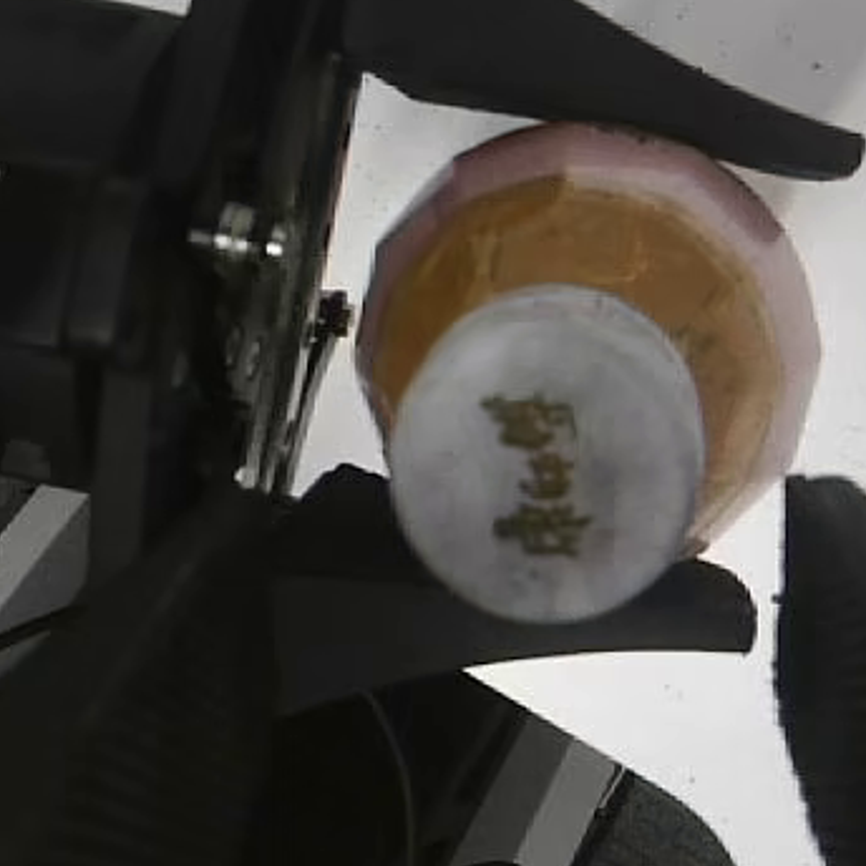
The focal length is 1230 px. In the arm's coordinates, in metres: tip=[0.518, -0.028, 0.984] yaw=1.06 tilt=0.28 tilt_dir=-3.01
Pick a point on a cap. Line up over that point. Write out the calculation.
Cap: at (539, 456)
Going straight down, the gripper lands at: (527, 574)
Offset right in the image ≈ 0.002 m
Offset up in the image ≈ 0.014 m
Image right, in the arm's axes = (cos(yaw), sin(yaw)) = (cos(1.06), sin(1.06)) = (0.489, 0.872)
Image up, in the arm's axes = (-sin(yaw), cos(yaw)) = (-0.872, 0.489)
Move = offset right * image right + offset up * image up = 0.002 * (0.489, 0.872) + 0.014 * (-0.872, 0.489) = (-0.011, 0.009) m
Target = tip + move = (0.518, -0.028) + (-0.011, 0.009) = (0.507, -0.019) m
Distance to move = sqrt((-0.011)^2 + 0.009^2) = 0.014 m
Lined up before moving (within 0.02 m)? 0.014 < 0.02, so yes
